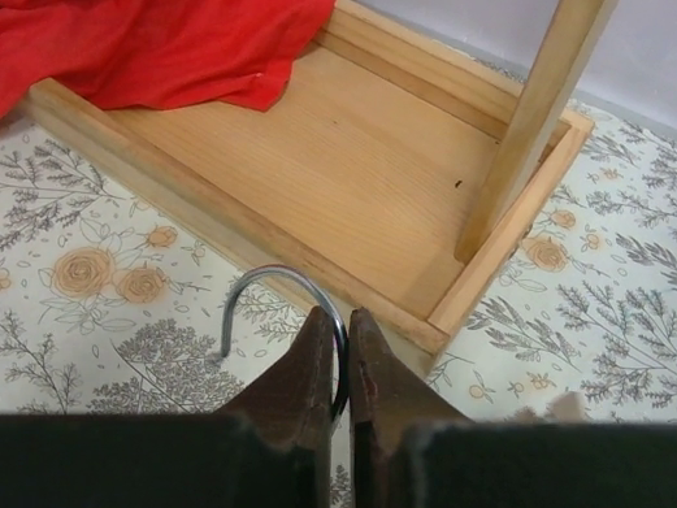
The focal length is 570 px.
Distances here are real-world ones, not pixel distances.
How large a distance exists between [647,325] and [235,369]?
277 mm

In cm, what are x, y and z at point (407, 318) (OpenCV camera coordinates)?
(3.8, 3.6, 31.0)

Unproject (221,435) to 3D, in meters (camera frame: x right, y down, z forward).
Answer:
(-0.007, 0.011, 0.033)

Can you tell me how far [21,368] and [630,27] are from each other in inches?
20.79

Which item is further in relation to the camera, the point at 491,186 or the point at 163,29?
the point at 163,29

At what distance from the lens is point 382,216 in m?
0.410

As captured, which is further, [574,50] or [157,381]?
[157,381]

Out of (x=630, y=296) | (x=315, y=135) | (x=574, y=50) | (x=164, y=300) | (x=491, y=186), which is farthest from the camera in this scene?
(x=315, y=135)

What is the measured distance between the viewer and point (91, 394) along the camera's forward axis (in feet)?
1.083

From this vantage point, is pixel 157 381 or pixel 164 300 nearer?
pixel 157 381

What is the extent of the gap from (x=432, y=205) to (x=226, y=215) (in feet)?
0.512

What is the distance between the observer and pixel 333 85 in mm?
484

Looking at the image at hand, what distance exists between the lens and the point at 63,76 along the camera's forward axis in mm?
412

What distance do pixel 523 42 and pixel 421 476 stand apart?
567 millimetres

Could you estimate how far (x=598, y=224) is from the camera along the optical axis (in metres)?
0.426

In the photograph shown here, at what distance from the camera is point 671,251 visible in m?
0.418

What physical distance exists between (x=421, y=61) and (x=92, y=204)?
0.276m

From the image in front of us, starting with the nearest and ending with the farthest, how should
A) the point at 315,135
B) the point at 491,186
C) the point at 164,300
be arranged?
the point at 491,186, the point at 164,300, the point at 315,135

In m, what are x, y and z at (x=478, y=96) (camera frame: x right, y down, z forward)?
(0.111, -0.124, 0.444)

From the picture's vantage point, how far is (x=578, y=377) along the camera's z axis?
0.356 m

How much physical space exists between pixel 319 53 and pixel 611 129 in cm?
26.6

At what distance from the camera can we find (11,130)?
1.438 ft

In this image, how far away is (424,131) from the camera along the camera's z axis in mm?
459
